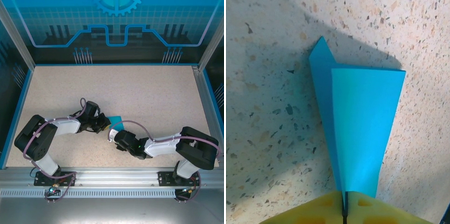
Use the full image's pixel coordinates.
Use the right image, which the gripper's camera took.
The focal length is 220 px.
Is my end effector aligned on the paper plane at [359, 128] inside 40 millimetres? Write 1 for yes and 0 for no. 1
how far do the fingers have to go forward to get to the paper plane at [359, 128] approx. 3.8 centimetres
